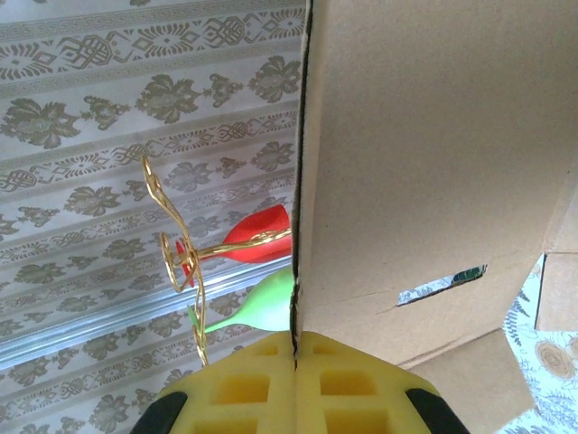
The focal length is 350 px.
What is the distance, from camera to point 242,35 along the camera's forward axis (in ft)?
1.252

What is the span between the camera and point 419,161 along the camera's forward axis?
0.129 meters

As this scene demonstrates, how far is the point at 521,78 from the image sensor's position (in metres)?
0.137

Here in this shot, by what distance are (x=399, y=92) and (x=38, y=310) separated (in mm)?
784

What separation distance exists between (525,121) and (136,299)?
78.8cm

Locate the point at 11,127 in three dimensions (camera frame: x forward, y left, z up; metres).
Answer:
(0.365, 0.294, 0.094)

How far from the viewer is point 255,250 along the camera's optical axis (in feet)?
1.659

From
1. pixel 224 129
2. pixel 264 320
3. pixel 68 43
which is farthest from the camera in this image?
pixel 224 129

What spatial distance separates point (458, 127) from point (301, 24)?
0.325 metres

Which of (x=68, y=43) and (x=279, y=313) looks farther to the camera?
(x=279, y=313)

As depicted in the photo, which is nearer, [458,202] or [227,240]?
[458,202]

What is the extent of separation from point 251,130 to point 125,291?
0.459 m

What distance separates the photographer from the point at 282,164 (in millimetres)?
590

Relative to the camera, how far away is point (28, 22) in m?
0.299

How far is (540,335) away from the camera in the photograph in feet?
1.202

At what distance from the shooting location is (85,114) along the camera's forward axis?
1.265 feet

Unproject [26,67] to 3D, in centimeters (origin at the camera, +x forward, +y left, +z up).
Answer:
(32.6, 24.8, 14.0)

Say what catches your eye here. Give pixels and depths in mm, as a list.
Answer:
- upright panel [424, 154]: 129 mm
